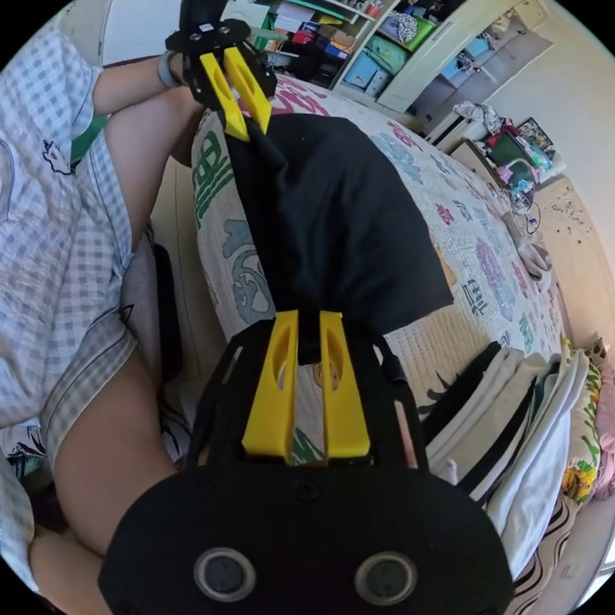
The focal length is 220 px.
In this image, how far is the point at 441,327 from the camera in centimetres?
30.3

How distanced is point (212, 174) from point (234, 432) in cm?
39.6

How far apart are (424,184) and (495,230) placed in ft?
1.444

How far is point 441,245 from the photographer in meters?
0.381

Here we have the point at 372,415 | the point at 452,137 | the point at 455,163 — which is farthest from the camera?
the point at 452,137

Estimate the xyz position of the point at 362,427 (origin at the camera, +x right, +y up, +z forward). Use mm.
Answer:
(17, -37, 61)

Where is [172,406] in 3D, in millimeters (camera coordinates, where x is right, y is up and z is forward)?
(-341, -245, 466)

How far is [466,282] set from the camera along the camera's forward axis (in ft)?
1.248

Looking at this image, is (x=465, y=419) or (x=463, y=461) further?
(x=465, y=419)

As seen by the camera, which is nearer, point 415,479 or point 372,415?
point 415,479

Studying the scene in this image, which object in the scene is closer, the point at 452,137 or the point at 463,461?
the point at 463,461

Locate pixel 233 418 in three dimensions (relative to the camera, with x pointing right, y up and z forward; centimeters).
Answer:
(-2.4, -3.5, 6.4)

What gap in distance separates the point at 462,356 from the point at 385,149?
48.0cm

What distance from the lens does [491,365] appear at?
26.7 cm

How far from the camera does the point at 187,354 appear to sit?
58.5 centimetres

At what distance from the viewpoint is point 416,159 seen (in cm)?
50.7

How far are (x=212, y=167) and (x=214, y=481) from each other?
1.391 ft

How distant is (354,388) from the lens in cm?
7.4

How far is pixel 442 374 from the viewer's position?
0.270 m

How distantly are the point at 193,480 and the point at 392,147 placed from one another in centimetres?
66.9

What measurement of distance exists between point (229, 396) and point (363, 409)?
0.151 feet

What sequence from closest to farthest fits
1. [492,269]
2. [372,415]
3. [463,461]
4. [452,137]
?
1. [372,415]
2. [463,461]
3. [492,269]
4. [452,137]

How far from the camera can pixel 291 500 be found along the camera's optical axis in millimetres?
40
